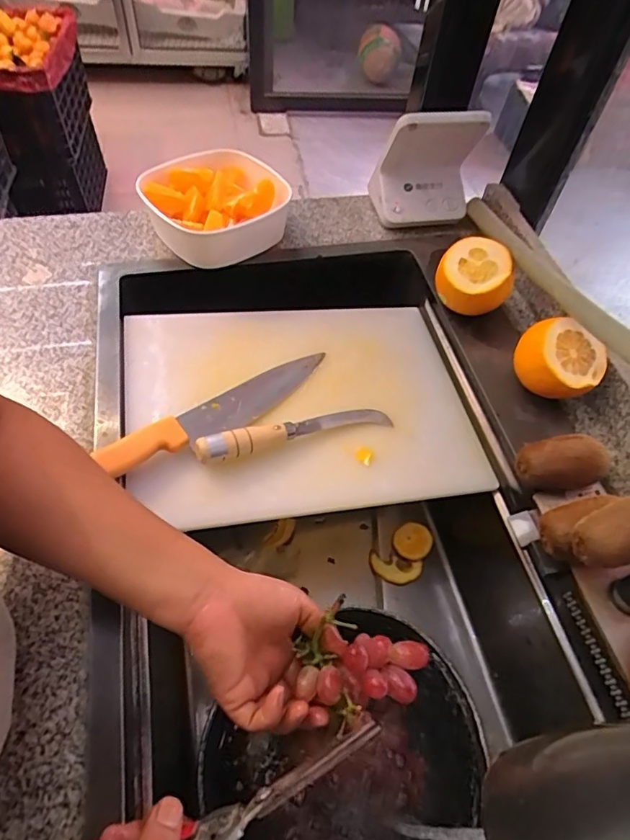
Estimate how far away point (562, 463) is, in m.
0.43
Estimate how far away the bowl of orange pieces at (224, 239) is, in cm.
64.2
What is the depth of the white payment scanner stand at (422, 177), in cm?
64.5
